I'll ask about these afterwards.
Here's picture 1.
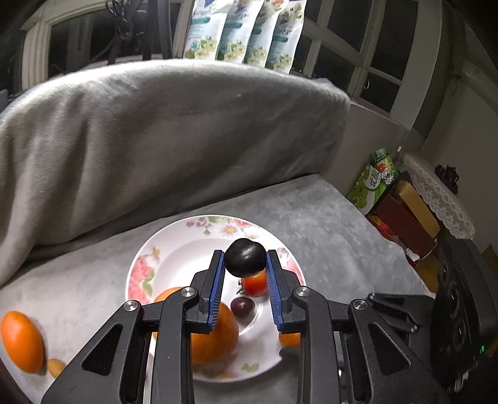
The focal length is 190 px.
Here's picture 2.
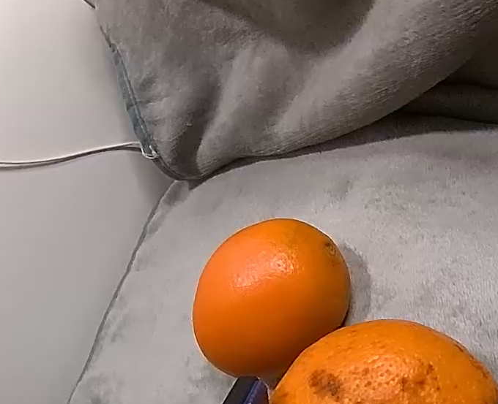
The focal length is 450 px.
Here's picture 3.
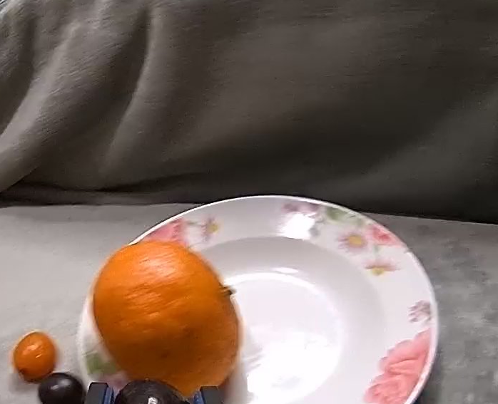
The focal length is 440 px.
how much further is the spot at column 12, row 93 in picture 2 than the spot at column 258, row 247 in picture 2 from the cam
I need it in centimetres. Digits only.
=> 17.6
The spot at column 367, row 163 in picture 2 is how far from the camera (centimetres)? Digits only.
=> 23.5
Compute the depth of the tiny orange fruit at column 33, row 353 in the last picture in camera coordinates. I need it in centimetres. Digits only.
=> 20.3
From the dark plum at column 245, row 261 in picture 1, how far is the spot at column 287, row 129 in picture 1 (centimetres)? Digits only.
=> 22.7
